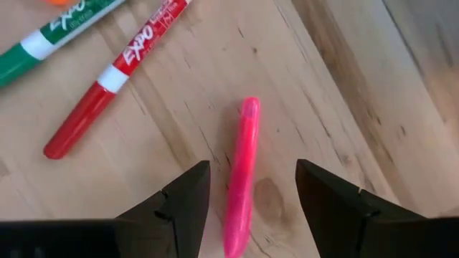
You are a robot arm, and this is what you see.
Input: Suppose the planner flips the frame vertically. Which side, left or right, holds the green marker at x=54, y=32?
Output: left
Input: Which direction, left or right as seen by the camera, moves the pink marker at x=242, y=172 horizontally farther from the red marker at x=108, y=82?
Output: right
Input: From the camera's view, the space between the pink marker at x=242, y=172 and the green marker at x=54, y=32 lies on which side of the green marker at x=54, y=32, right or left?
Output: right
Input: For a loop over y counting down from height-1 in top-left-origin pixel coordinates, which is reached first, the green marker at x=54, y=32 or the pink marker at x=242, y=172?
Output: the pink marker
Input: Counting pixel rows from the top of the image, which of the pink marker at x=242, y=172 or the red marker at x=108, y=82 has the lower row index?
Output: the red marker
